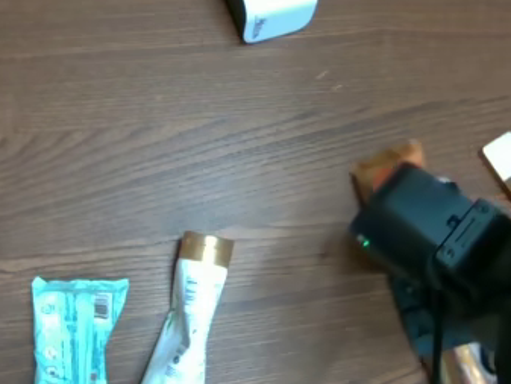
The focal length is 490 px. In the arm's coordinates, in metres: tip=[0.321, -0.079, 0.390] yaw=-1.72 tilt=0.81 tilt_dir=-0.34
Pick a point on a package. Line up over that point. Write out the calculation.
Package: pixel (78, 307)
Spot straight below the gripper: (145, 323)
Offset right in the image ≈ -0.062 m
Offset up in the image ≈ 0.013 m
Image right, in the arm's axes = (cos(yaw), sin(yaw)) = (cos(-1.72), sin(-1.72)) = (-0.149, -0.989)
Image up, in the arm's axes = (-sin(yaw), cos(yaw)) = (0.989, -0.149)
Move = offset right * image right + offset up * image up = -0.062 * (-0.149, -0.989) + 0.013 * (0.989, -0.149) = (0.022, 0.059) m
New position = tip + move = (0.321, -0.079) + (0.022, 0.059) = (0.343, -0.020) m
Length of the move = sqrt(0.022^2 + 0.059^2) = 0.063 m
Lined up already (within 0.02 m)? 0.063 >= 0.02, so no
